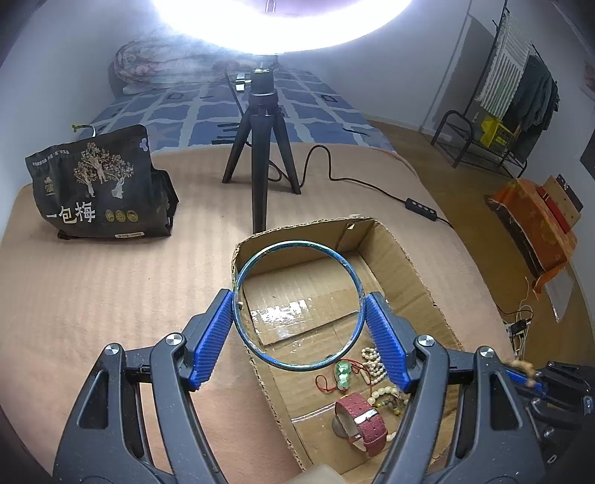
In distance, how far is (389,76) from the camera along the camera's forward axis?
50.22 inches

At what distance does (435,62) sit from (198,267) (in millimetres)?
2030

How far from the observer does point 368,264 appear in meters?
0.273

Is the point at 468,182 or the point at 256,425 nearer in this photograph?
the point at 256,425

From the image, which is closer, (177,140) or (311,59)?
(177,140)

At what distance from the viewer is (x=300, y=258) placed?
0.837 feet

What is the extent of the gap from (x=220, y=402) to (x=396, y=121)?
202.0cm

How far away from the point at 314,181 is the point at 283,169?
0.057 m

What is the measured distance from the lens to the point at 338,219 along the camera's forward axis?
235 millimetres

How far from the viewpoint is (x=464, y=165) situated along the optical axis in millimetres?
1484

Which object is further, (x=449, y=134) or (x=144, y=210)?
(x=449, y=134)

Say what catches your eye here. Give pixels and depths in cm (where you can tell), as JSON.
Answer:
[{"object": "black tripod", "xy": [260, 156], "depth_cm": 23.6}, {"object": "tan blanket", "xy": [112, 290], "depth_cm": 19.7}, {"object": "open cardboard box", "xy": [392, 266], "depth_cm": 24.0}, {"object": "thin blue bangle", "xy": [238, 283]}, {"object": "red watch", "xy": [363, 419], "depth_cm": 12.0}, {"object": "red cord", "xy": [327, 389]}]

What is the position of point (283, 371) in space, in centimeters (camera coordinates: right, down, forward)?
(-1.4, 12.6, 18.5)

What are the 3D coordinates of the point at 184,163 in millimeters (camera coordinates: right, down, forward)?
(-203, -127, 357)

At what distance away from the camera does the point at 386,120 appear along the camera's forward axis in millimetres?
1590

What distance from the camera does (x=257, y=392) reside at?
0.564 feet

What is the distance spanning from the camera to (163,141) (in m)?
0.411

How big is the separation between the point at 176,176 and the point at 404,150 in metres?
1.427
